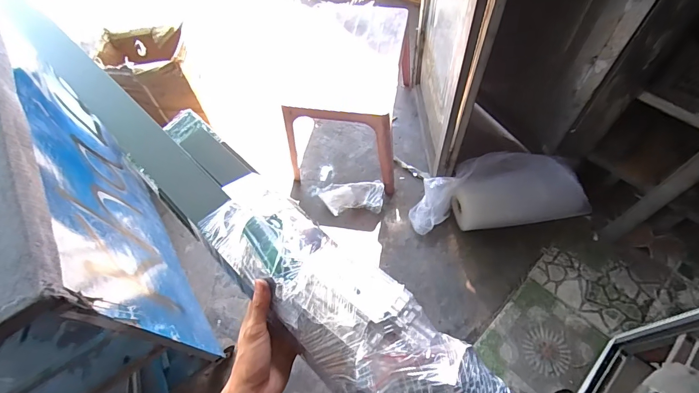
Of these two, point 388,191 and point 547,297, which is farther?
point 388,191

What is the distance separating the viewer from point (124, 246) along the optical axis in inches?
43.43

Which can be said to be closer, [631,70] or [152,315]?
[152,315]

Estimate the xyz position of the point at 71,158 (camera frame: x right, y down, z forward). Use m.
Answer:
(-0.817, -0.112, 1.135)

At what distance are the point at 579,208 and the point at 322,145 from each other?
1175mm

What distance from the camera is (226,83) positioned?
1746mm

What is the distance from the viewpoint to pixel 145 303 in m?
1.024

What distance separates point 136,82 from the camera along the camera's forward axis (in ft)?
5.305

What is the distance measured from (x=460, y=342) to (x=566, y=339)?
127.2cm

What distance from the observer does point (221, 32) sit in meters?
1.613

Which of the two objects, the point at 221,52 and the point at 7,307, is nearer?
the point at 7,307

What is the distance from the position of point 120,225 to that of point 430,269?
3.778 feet

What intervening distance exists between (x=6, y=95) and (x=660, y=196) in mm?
1962

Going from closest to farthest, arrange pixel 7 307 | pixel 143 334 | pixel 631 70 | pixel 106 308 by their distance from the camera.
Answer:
pixel 7 307
pixel 106 308
pixel 143 334
pixel 631 70

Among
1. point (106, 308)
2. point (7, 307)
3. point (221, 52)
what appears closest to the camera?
point (7, 307)

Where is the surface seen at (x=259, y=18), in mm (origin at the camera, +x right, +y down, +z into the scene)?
(-390, -775, 1677)

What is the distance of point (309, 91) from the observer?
1678 millimetres

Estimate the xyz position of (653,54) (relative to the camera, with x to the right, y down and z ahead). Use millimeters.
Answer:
(888, -415, 1127)

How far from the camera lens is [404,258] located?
5.394 feet

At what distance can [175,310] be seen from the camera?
119.3 centimetres

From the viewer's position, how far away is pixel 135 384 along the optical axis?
126.0 centimetres

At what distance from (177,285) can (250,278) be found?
3.321 feet

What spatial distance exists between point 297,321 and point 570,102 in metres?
1.422
